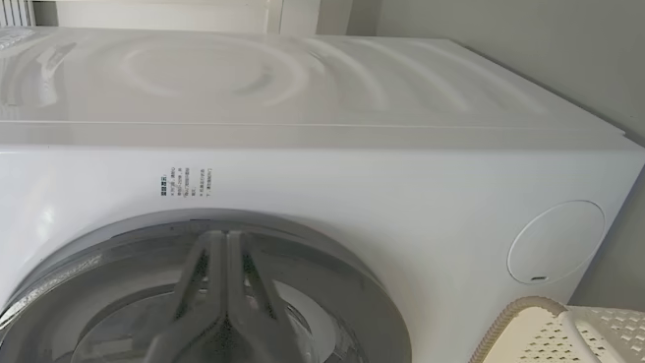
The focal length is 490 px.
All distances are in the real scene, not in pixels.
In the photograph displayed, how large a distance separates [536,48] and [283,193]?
0.472m

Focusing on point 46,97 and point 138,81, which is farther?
point 138,81

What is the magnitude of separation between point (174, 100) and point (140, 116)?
2.50 inches

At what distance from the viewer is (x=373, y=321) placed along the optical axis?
516 millimetres

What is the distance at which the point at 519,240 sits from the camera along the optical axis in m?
0.568

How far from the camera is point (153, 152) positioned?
40.8 centimetres

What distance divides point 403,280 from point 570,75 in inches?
13.81

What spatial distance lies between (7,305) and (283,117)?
0.334 m

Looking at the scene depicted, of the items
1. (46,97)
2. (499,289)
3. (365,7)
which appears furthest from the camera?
(365,7)

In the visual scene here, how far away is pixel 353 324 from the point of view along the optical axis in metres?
0.514

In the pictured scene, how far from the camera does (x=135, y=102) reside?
0.488 m

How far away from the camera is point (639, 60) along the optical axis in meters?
0.597

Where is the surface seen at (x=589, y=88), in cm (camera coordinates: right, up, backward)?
(31.2, 11.1, -66.2)

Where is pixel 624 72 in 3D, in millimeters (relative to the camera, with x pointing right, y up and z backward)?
(325, 119, -614)

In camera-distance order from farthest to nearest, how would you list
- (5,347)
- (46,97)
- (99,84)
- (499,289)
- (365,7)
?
(365,7) > (499,289) > (99,84) > (46,97) > (5,347)

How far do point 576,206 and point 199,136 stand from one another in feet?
1.307

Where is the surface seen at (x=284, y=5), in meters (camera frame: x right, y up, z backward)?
(-0.111, 0.487, -1.362)

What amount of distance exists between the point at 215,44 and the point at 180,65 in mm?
134

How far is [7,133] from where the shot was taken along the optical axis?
384 mm

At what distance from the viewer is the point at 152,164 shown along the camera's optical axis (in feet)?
1.357

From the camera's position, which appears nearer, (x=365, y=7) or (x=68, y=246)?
(x=68, y=246)

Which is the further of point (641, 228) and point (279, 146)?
point (641, 228)

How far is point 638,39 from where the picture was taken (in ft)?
1.963
